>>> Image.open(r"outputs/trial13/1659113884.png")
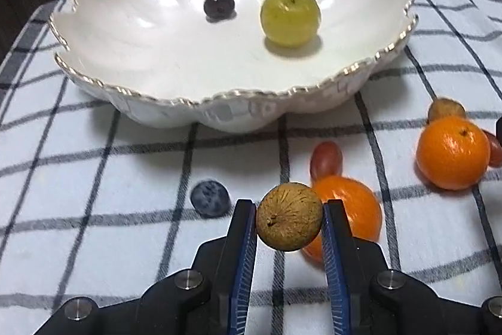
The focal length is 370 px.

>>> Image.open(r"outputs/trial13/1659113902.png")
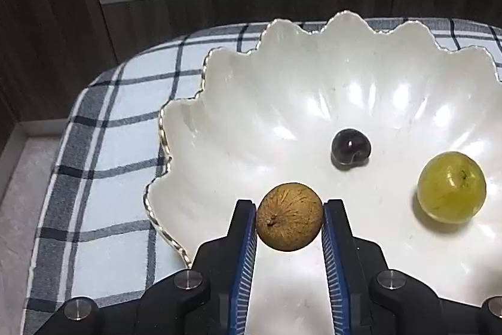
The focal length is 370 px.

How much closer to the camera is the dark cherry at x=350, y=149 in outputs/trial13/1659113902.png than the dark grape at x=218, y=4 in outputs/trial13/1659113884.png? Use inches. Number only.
2.3
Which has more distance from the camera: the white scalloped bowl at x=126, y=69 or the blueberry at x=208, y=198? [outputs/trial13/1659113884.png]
white scalloped bowl
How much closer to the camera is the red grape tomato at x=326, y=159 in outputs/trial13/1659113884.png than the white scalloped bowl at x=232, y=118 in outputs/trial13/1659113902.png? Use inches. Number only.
2.1
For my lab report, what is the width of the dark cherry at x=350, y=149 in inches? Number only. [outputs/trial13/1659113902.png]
1.2
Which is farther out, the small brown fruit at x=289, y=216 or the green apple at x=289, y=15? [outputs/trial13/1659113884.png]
green apple
